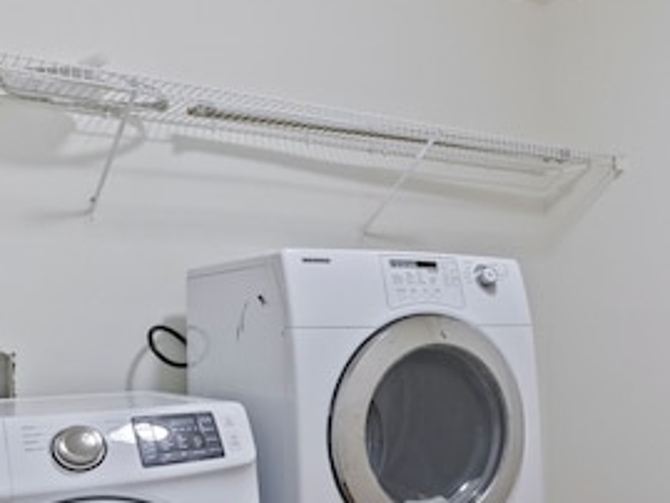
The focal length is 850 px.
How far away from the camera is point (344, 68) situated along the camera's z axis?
272 cm

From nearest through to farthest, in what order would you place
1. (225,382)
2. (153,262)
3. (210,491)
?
1. (210,491)
2. (225,382)
3. (153,262)

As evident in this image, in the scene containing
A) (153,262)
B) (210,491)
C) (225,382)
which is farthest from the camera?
(153,262)

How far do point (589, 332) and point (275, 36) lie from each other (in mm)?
1389

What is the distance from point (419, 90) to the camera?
285 cm

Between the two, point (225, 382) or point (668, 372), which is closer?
point (225, 382)

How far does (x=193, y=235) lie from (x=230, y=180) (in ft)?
0.65

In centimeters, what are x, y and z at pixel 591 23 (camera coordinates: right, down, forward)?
(89, -79, 292)

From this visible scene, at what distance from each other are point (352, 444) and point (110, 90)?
1046mm

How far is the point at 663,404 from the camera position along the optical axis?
2502mm

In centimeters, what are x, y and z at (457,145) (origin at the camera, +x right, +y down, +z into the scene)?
(38, -32, 262)

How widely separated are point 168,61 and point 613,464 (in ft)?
6.04

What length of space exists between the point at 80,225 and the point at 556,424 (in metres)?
1.71

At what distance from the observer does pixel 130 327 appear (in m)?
2.33

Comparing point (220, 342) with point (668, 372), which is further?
point (668, 372)

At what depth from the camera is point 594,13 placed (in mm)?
2914

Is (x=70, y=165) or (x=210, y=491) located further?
(x=70, y=165)

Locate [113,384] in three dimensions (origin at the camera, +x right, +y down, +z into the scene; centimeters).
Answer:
(-57, 36, 230)

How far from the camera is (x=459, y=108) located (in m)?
2.92

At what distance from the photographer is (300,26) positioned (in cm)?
266

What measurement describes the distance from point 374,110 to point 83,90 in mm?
920

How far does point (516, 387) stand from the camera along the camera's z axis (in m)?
1.93

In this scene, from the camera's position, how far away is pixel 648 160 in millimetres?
2634
